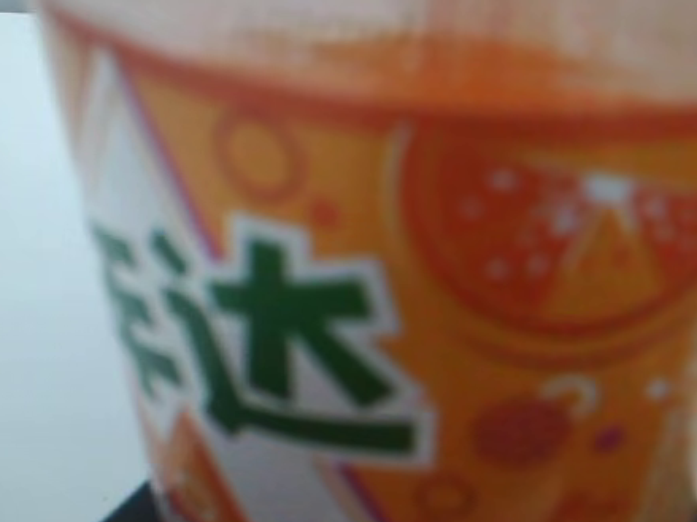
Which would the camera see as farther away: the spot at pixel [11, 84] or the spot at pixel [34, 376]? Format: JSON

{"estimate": "spot at pixel [11, 84]"}

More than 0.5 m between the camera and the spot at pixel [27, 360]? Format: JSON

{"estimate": false}

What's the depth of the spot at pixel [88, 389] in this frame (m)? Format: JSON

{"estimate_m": 0.22}

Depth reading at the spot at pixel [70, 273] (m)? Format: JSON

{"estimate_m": 0.26}

